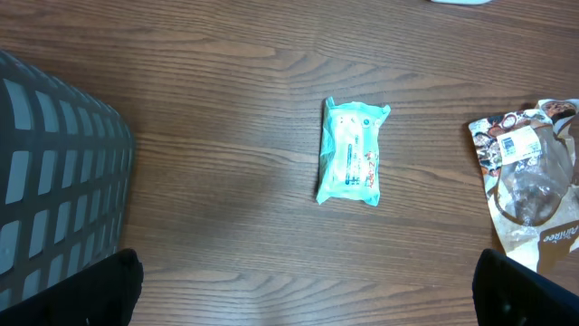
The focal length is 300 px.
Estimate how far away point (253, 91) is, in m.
0.361
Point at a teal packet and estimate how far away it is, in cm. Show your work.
Location: (355, 119)
Endpoints: (346, 197), (358, 102)
Size in pixels = sqrt((358 - 346)^2 + (197 - 102)^2) = 96 px
Actual size: about 11.6 cm
Distance from the camera = focal length * actual size / size in pixels = 300 * 11.6 / 96 = 36.2 cm
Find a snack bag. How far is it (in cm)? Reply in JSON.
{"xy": [523, 140], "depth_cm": 37.0}
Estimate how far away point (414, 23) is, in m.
0.376
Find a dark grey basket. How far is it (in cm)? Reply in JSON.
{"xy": [67, 140], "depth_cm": 17.9}
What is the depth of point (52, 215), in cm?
17.9
